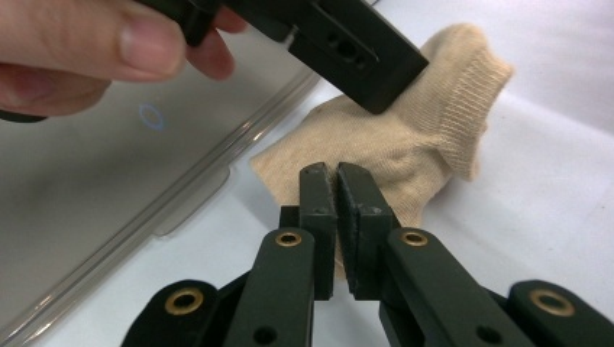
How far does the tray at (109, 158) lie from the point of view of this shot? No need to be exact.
168mm.

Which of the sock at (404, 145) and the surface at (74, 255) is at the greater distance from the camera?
The surface at (74, 255).

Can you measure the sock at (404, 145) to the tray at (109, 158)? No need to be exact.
154mm.

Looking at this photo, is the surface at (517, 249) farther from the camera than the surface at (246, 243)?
No.

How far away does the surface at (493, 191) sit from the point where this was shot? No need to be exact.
121mm.

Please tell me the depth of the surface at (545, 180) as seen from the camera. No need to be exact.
120mm.

